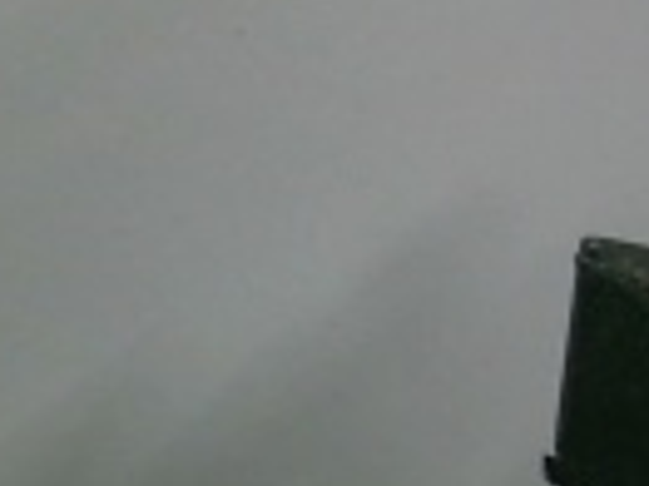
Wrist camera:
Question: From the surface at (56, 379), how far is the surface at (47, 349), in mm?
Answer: 5 millimetres

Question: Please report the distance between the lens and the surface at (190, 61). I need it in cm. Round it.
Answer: 18 centimetres

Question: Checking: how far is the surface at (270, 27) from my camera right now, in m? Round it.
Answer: 0.18 metres

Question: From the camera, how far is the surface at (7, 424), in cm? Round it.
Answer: 16 centimetres

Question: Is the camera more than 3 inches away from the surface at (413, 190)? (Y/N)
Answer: Y

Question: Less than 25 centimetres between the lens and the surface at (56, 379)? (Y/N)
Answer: Y

